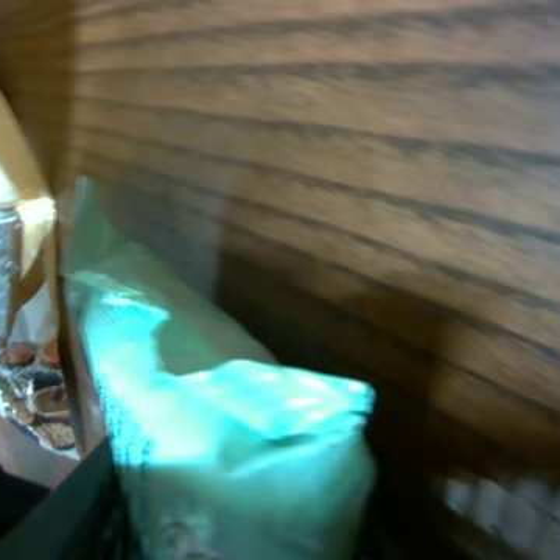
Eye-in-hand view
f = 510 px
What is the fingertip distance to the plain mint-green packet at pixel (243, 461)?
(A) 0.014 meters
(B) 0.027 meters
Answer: (B)
